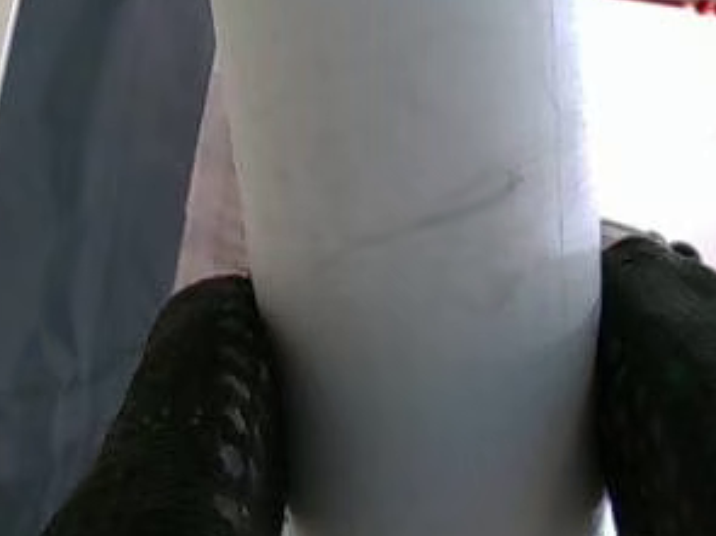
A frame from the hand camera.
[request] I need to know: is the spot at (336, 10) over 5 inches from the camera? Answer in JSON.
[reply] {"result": false}
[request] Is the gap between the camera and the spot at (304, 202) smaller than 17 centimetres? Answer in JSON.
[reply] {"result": true}
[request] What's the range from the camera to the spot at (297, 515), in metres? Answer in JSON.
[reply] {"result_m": 0.090}
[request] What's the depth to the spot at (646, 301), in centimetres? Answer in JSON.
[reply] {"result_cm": 8.1}
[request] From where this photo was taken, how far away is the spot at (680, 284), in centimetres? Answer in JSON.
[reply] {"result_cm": 8.3}
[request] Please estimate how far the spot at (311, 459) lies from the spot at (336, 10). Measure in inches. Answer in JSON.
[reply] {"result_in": 1.5}
